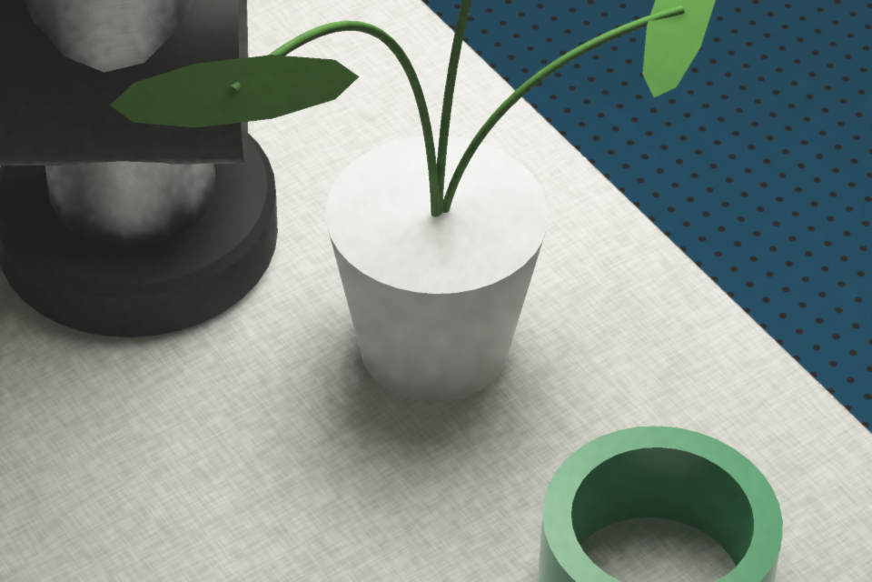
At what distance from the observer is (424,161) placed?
3.857 feet

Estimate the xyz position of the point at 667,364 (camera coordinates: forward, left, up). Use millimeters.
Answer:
(1213, -107, -34)

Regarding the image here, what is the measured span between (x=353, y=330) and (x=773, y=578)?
0.804ft

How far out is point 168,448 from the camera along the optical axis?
3.852 feet

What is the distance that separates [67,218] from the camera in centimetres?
121.3

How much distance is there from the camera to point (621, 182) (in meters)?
2.333

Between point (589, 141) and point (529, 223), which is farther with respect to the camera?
point (589, 141)

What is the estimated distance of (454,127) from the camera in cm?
131.9

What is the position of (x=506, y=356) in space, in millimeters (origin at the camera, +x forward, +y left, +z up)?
(1204, -32, -30)

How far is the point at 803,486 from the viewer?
1165 millimetres

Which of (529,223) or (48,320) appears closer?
(529,223)

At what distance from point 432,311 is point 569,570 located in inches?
5.27

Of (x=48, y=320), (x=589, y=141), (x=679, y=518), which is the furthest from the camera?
(x=589, y=141)

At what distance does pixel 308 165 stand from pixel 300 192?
0.019 m

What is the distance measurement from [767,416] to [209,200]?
0.909 feet

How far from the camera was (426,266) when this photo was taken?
1131 millimetres

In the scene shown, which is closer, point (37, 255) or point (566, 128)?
point (37, 255)

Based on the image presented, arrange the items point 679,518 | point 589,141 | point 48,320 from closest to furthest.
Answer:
point 679,518, point 48,320, point 589,141

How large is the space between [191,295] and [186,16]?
0.469ft

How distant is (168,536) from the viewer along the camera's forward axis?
3.741 ft

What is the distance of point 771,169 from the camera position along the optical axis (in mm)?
2347

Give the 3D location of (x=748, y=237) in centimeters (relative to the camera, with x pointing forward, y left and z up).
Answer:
(228.8, -27.2, 4.6)

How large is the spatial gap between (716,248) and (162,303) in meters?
1.140
